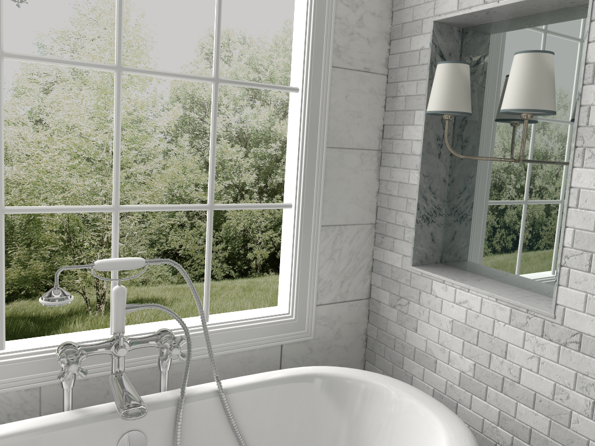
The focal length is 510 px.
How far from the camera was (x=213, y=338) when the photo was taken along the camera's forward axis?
220 cm

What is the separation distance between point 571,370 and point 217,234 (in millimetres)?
6335

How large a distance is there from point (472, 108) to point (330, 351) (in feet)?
4.35

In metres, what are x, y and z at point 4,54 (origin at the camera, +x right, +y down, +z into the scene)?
(-0.97, -0.48, 1.70)

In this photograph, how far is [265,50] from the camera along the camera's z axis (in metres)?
7.69

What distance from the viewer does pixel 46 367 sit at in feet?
6.13

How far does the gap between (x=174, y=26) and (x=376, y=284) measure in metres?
5.58

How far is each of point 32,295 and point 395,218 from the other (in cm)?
567

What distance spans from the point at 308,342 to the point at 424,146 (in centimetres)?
107

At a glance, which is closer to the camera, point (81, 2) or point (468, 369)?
point (468, 369)

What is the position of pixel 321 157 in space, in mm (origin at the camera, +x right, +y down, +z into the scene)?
(110, -202, 2354)

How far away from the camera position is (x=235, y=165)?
7.69 metres

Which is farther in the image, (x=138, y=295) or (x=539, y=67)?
(x=138, y=295)

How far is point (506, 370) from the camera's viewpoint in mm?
1928

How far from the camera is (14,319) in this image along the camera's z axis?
21.1 ft

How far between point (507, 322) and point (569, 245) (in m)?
0.39

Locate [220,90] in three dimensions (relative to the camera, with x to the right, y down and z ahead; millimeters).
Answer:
(-1109, -1600, 7413)

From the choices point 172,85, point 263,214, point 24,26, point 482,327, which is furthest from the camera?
point 263,214

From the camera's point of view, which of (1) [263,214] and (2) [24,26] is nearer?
(2) [24,26]

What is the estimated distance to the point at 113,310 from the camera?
1808mm

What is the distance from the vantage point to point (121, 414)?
1622 millimetres

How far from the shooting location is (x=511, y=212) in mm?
2115

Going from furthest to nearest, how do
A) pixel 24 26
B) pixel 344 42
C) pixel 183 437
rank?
1. pixel 24 26
2. pixel 344 42
3. pixel 183 437
